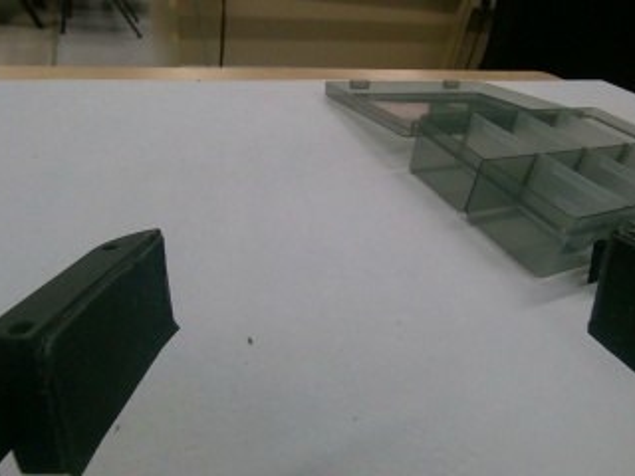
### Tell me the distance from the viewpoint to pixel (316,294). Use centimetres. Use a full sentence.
Pixel (316,294) is at a depth of 20.0 centimetres.

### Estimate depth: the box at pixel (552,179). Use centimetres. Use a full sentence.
Looking through the camera, the box at pixel (552,179) is about 25.4 centimetres away.

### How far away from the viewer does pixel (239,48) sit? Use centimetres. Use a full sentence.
In this image, the depth of pixel (239,48) is roughly 151.0 centimetres.

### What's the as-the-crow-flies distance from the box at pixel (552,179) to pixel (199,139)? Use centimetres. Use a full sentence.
In the real scene, the box at pixel (552,179) and pixel (199,139) are separated by 23.5 centimetres, point to point.

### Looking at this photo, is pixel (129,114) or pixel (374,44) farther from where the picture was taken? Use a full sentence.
Checking pixel (129,114) against pixel (374,44), the farther from the camera turns out to be pixel (374,44).

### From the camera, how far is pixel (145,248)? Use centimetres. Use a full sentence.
Seen from the camera, pixel (145,248) lies at a depth of 8.5 centimetres.

